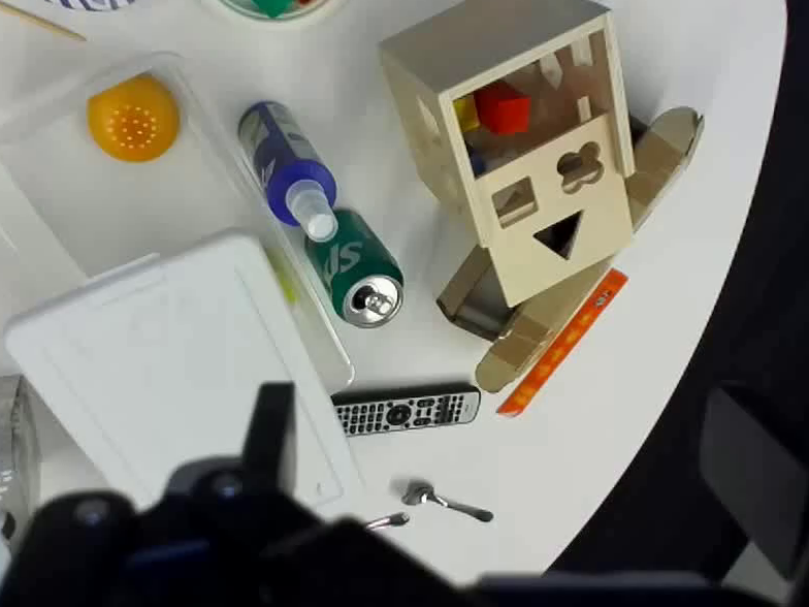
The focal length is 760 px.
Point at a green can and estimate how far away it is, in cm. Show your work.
Pixel: (352, 258)
Edges: (325, 286), (388, 251)
Size in the image = sqrt((388 - 325)^2 + (286 - 251)^2) = 72 px
Physical size: about 6.1 cm
Depth = focal length * physical size / size in the image = 760 * 6.1 / 72 = 64.4 cm
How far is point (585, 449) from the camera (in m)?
1.026
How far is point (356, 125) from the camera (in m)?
0.673
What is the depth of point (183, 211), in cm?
66.8
